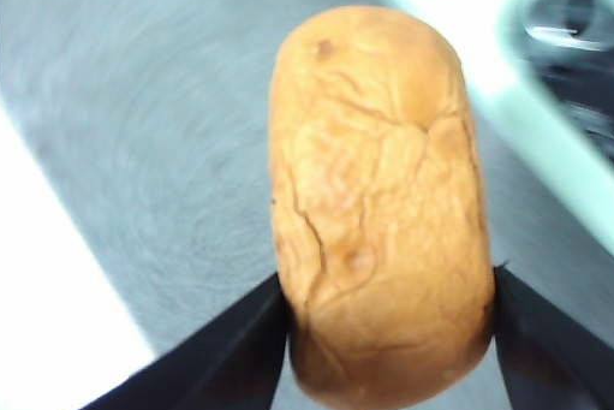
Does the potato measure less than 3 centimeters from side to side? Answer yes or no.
No.

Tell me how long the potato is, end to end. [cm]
The longest side of the potato is approximately 8.0 centimeters.

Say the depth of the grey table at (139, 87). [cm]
The z-distance from the camera to the grey table is 31.6 centimeters.

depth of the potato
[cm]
The camera sees the potato at a depth of 9.9 centimeters.

